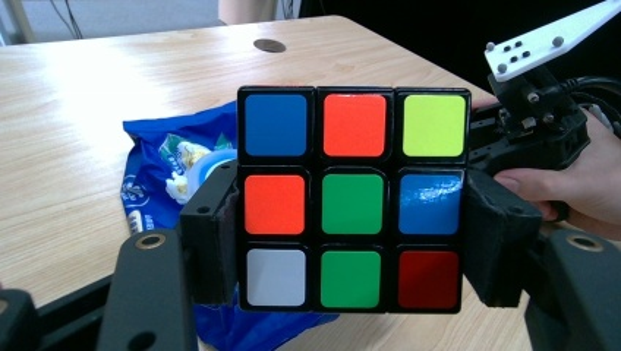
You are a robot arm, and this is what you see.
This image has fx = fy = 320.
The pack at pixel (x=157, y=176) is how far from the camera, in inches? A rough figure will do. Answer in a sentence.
From where the picture was taken, the pack at pixel (x=157, y=176) is about 9 in away.
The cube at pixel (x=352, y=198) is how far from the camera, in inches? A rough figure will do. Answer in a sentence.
From where the picture was taken, the cube at pixel (x=352, y=198) is about 3 in away.
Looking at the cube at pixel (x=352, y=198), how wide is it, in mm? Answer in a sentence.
The cube at pixel (x=352, y=198) is approximately 61 mm in width.
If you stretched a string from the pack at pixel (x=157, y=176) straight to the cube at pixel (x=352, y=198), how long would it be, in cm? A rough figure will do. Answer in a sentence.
The distance separating the pack at pixel (x=157, y=176) and the cube at pixel (x=352, y=198) is roughly 18 cm.
